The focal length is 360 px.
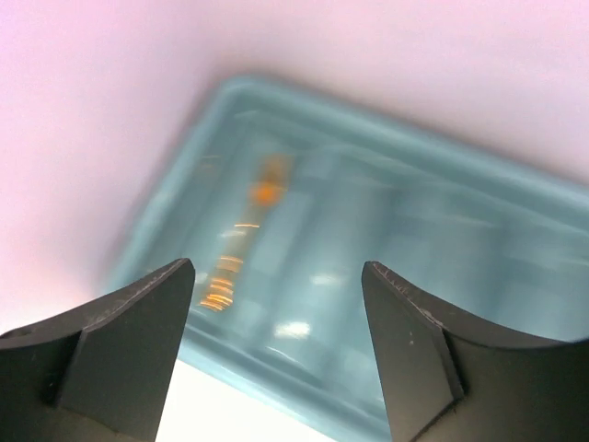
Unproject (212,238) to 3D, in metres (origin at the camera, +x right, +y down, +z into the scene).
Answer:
(-0.090, 0.013, 0.410)

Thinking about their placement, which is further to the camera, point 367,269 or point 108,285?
point 108,285

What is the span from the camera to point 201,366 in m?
0.323

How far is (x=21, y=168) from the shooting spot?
0.817 feet

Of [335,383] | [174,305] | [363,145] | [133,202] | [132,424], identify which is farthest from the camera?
[363,145]

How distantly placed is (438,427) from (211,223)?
365 millimetres

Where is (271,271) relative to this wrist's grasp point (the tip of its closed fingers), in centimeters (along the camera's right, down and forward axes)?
(-1.6, 3.1, 24.0)

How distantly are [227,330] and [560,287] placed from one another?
13.66 inches

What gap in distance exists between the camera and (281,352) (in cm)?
36.5

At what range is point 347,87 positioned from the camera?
37.3cm

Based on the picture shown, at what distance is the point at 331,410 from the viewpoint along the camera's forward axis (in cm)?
31.4

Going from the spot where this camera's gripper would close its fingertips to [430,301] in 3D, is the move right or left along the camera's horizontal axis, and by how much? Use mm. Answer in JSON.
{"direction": "right", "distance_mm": 43}

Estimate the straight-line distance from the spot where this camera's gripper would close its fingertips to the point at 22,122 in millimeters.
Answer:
214

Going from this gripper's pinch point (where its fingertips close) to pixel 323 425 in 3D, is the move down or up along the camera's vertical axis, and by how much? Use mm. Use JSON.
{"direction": "down", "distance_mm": 150}

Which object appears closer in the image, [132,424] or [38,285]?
[132,424]

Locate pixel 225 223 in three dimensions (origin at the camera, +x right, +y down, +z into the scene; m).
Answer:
(-0.075, -0.004, 0.416)

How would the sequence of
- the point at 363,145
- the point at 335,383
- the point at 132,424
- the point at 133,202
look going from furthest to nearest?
the point at 363,145, the point at 133,202, the point at 335,383, the point at 132,424

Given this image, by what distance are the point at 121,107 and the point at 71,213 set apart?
0.101m

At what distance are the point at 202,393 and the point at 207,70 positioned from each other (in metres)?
0.365

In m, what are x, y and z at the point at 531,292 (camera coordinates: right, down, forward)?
(0.248, 0.068, 0.367)

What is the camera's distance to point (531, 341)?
0.218 ft

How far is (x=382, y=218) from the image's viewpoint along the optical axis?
39.9cm

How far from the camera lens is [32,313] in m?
0.301

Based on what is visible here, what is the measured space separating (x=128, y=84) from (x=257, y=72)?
0.153 m

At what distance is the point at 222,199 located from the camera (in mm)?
426

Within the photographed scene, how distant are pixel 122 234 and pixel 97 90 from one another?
0.144 m

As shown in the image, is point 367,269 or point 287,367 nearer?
point 367,269
